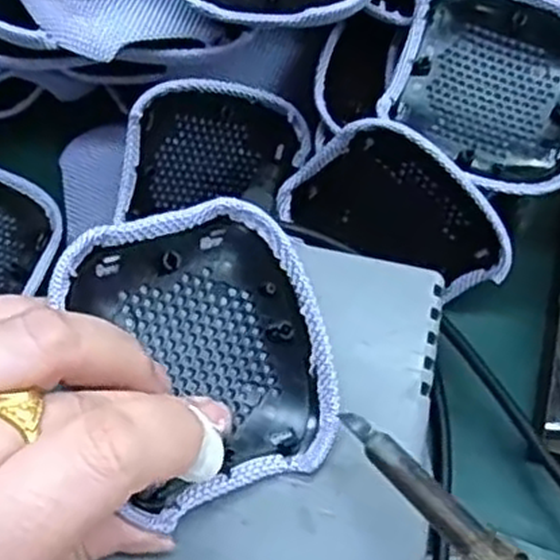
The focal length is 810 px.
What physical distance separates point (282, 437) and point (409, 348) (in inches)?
2.05

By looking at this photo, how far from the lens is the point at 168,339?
0.765 feet

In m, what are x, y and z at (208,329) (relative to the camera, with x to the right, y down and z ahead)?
(-0.021, 0.015, 0.239)

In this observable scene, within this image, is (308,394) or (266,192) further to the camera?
(266,192)

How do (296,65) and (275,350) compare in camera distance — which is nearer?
(275,350)

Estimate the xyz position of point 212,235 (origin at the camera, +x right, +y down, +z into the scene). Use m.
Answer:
(-0.020, -0.013, 0.237)

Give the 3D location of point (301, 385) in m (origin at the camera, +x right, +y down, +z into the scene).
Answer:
(0.006, 0.031, 0.244)

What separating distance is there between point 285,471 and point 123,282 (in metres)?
0.071

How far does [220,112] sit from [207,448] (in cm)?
18.4

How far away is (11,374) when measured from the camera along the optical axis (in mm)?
174

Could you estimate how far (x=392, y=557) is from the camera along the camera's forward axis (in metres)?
0.225

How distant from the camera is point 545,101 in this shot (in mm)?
328

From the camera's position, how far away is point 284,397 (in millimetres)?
243

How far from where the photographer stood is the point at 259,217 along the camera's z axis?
0.781 ft

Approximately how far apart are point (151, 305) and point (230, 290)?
0.025 m

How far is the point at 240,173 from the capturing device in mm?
351

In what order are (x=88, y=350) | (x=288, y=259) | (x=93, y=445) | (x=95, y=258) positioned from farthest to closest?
(x=288, y=259) → (x=95, y=258) → (x=88, y=350) → (x=93, y=445)

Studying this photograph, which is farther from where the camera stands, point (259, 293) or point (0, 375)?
point (259, 293)

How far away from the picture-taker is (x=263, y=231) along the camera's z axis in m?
0.240

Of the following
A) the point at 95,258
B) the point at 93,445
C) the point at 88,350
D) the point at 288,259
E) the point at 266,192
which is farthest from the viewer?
the point at 266,192

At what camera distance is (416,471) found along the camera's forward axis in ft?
0.674

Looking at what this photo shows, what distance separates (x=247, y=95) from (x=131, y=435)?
200mm

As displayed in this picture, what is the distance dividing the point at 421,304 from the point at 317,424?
58 mm
